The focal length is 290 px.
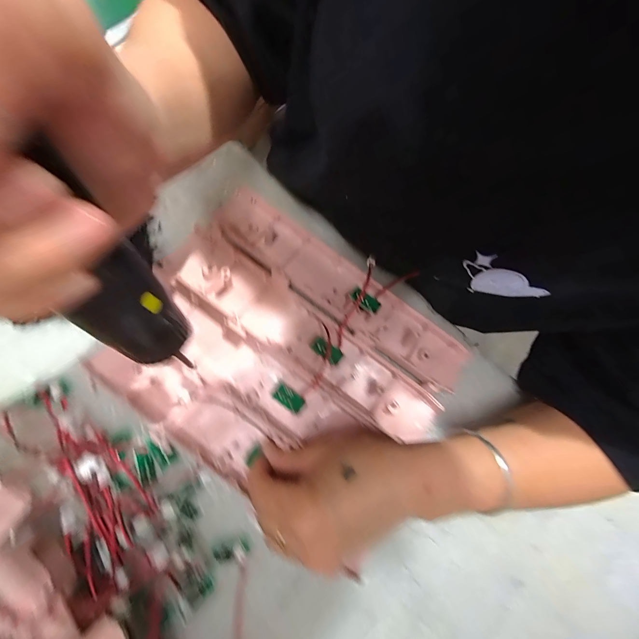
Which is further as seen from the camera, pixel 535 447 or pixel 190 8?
pixel 535 447

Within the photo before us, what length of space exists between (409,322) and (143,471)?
26.3cm

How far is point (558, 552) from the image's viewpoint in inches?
10.40

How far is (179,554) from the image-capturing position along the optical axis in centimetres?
21.3

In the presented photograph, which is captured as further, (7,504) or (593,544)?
(593,544)

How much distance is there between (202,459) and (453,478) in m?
0.187

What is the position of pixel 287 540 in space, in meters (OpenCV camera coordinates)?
(-0.018, 0.126, 0.165)

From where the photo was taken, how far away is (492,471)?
0.205m

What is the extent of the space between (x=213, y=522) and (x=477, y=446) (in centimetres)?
21.6

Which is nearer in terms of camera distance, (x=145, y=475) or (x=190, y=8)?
(x=190, y=8)

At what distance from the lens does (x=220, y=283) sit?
10.56 inches

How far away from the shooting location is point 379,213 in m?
0.320

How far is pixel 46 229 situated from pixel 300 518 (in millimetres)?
168

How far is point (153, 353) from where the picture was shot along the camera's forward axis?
0.147m

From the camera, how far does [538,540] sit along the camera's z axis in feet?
0.888

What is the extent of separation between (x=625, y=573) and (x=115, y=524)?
0.435m

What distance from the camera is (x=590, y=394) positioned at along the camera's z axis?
22.3 centimetres

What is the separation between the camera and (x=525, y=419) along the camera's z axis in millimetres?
230

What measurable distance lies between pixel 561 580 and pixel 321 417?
10.24 inches

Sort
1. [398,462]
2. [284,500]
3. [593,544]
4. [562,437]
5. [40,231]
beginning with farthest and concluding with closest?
[593,544], [562,437], [398,462], [284,500], [40,231]

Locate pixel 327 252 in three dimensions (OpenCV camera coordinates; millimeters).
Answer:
(8, -67, 287)

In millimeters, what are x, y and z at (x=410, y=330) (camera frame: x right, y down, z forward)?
(89, 11, 280)

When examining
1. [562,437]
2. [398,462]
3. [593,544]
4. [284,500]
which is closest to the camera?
[284,500]
